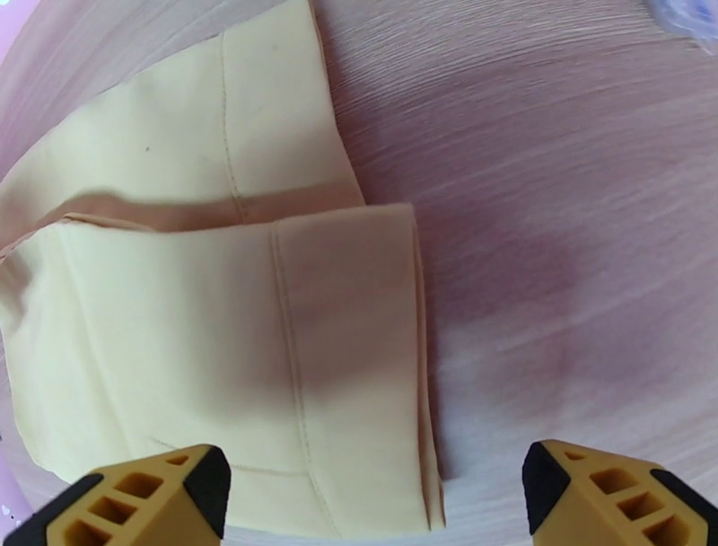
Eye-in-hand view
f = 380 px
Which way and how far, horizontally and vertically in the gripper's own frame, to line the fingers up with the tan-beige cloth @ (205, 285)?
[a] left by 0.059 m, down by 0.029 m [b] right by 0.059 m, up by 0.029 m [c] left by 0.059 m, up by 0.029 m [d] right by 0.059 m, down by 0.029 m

c

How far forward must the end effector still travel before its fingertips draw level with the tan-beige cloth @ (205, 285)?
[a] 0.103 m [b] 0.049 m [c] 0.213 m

b

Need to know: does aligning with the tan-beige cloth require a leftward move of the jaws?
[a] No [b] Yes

b

